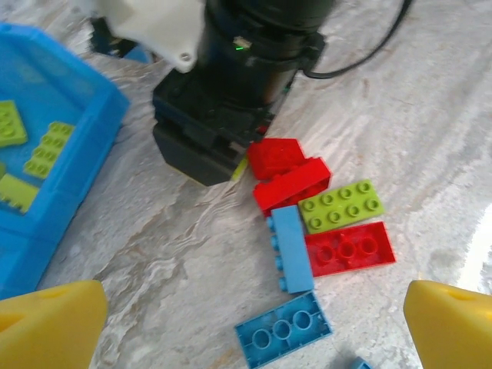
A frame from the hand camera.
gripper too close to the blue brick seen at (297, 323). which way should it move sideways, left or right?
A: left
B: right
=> A: left
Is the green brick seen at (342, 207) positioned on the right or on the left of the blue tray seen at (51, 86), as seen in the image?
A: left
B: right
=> B: right
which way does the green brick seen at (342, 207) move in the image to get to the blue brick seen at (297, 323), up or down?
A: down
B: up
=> A: down
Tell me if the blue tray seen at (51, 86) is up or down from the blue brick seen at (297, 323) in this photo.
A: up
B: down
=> A: up
